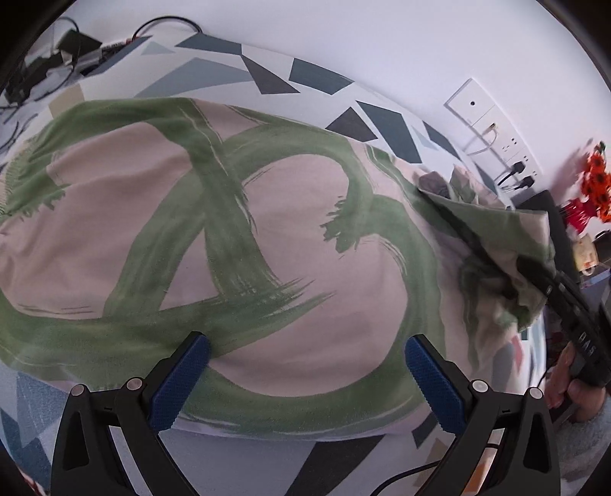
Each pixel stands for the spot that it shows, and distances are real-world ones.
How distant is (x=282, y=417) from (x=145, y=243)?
0.120 metres

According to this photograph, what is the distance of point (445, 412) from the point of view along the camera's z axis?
0.061 meters

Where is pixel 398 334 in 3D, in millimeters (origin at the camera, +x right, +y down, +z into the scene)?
(65, 50, 149)

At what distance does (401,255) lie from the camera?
177 millimetres

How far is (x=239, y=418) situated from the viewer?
0.097 metres

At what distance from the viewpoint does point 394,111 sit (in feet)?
1.008

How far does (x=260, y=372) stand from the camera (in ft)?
0.362

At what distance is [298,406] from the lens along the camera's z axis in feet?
0.362

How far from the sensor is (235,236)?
0.430ft

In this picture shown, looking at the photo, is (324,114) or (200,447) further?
(324,114)

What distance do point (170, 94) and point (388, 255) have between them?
0.809 ft

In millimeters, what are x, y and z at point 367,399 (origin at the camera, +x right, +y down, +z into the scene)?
(39, 85, 125)

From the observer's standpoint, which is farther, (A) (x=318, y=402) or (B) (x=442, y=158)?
(B) (x=442, y=158)

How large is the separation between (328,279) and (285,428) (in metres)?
0.092

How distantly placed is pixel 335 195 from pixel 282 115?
0.339 ft

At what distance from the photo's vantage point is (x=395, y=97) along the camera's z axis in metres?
0.339

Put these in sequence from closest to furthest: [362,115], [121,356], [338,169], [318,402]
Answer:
[121,356], [318,402], [338,169], [362,115]

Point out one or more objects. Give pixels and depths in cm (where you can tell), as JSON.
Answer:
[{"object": "shirt", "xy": [237, 237], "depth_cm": 13.1}, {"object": "geometric-print bed sheet", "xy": [316, 76], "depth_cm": 26.1}, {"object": "wall", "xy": [382, 38]}]
